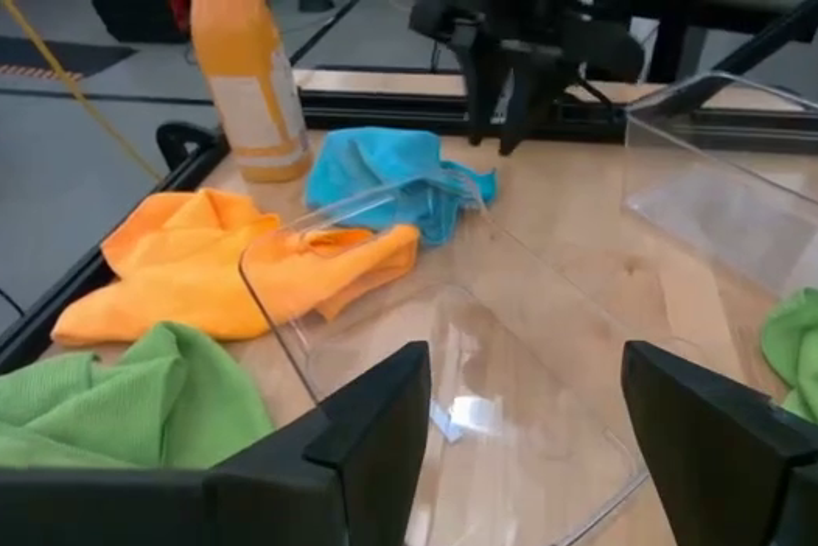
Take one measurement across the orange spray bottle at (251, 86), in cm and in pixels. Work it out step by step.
Actual size ~ 8.1 cm
Edges: (213, 100), (291, 73)
Apparent size = sqrt((291 - 213)**2 + (100 - 73)**2) = 83 px
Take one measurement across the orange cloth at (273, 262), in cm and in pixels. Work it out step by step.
Actual size ~ 26.3 cm
Edges: (113, 268), (414, 257)
Apparent size = sqrt((414 - 113)**2 + (268 - 257)**2) = 301 px
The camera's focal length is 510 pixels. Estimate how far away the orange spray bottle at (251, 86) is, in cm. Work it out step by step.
Depth = focal length * actual size / apparent size = 510 * 8.1 / 83 = 49.8 cm
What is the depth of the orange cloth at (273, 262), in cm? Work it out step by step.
Depth = focal length * actual size / apparent size = 510 * 26.3 / 301 = 44.6 cm
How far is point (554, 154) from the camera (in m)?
0.600
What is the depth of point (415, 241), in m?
0.445
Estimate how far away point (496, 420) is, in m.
0.348
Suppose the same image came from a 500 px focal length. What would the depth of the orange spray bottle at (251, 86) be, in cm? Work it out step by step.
Depth = focal length * actual size / apparent size = 500 * 8.1 / 83 = 48.8 cm
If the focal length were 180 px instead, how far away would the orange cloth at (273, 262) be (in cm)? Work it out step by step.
Depth = focal length * actual size / apparent size = 180 * 26.3 / 301 = 15.7 cm
